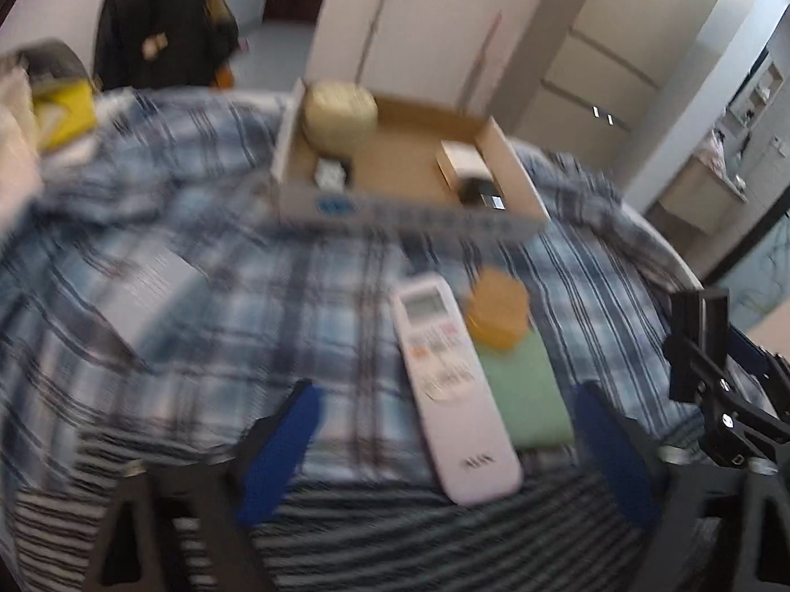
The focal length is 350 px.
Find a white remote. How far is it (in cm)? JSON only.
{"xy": [477, 464], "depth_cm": 16.0}
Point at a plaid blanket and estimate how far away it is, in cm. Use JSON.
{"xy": [292, 304], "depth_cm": 20.3}
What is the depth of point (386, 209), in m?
0.25
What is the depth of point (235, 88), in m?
1.67
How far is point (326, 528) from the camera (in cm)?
11.4
